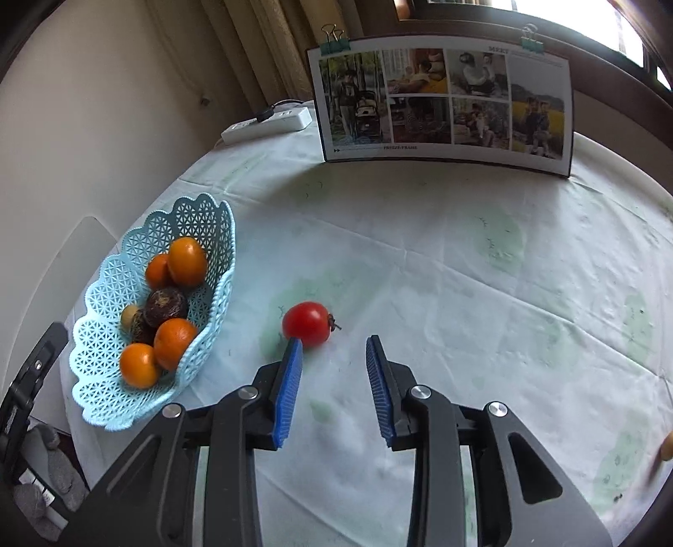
Operator: Which of the white power strip or the red tomato seen at (x=307, y=322) has the larger y coordinate if y increases upward in the image?
1: the white power strip
2: the red tomato
Robot: 1
Operator: Suppose the red tomato seen at (x=307, y=322) and the white power strip were aligned directly in front of the lens, one behind the other. Which would be hidden, the white power strip or the red tomato seen at (x=307, y=322)?
1: the white power strip
2: the red tomato
Robot: 1
Operator: Pulled directly away from the camera, would the white power strip lead the way ahead of the red tomato seen at (x=307, y=322)?
1: no
2: yes
Robot: 2
